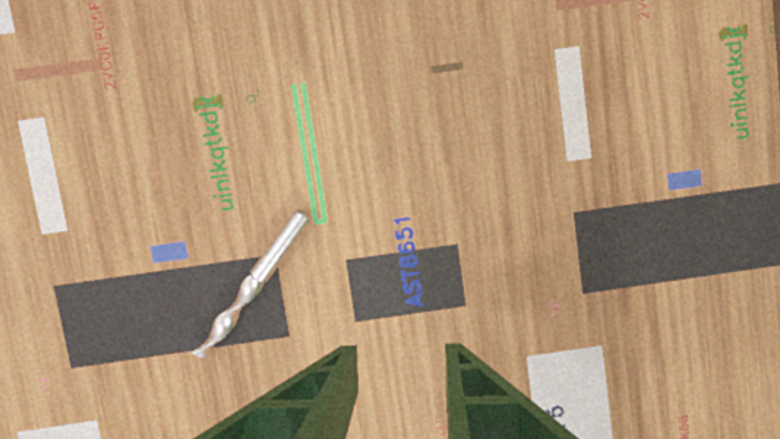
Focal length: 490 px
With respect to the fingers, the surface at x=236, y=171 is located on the left.
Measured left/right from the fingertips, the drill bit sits 6.3 centimetres left.
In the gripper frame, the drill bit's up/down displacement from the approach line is 0.9 centimetres up.
